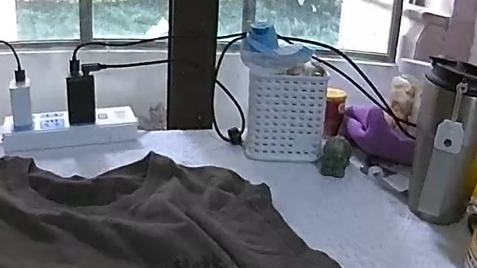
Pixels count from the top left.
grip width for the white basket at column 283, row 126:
96 mm
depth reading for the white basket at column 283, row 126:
555 mm
